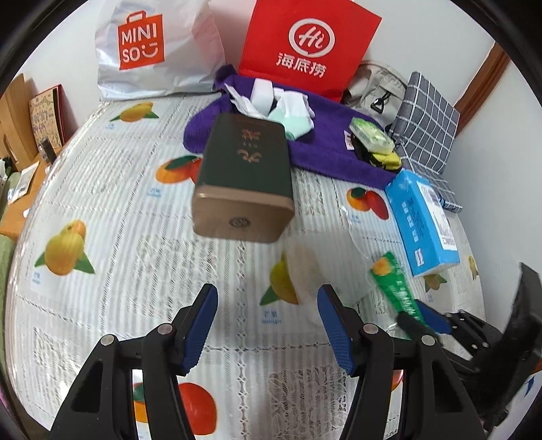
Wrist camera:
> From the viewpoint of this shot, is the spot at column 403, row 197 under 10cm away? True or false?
False
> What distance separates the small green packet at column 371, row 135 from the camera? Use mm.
Looks like 273mm.
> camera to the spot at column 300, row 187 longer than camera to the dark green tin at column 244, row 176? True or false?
True
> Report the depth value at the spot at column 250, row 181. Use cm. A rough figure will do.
I'd estimate 15cm.
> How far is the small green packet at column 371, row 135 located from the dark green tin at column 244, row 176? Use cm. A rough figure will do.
Looks like 24cm.
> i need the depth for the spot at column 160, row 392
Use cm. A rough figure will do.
4cm from the camera.
